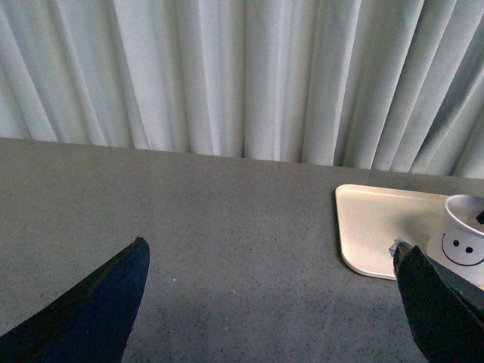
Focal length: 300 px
How far must the end effector move forward until its tips are level with the mug? [centimetres] 21.0
Camera view: the mug left or right of the gripper? right
